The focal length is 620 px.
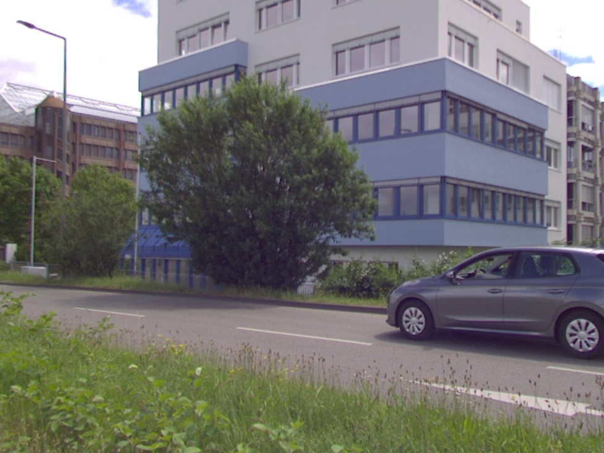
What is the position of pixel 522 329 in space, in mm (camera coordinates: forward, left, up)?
(8365, -3011, -1362)

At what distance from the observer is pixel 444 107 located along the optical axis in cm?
2684

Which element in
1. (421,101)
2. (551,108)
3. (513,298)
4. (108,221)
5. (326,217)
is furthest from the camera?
(551,108)

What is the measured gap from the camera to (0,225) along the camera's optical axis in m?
64.1

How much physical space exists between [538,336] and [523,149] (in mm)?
26900

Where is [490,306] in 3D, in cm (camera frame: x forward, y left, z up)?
(863, -266, -109)

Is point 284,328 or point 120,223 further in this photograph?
point 120,223

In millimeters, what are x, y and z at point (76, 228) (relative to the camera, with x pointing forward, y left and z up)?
(26531, 9436, -77)

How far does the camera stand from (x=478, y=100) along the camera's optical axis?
28819 mm

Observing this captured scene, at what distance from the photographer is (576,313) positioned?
7856 mm

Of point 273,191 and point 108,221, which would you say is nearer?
point 273,191

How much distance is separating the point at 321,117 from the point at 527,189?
19.4 meters

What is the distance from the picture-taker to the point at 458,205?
90.1 feet

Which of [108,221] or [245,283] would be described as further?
[108,221]

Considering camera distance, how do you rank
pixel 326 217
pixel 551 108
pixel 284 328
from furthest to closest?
pixel 551 108, pixel 326 217, pixel 284 328

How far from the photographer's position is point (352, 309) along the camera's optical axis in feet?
45.3

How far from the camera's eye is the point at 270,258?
57.2 ft

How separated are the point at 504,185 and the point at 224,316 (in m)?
21.4

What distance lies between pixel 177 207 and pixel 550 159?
2768 cm

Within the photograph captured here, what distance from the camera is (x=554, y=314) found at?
807cm

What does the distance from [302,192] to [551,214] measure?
26923mm

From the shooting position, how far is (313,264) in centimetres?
1823

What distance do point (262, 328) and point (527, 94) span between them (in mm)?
29078
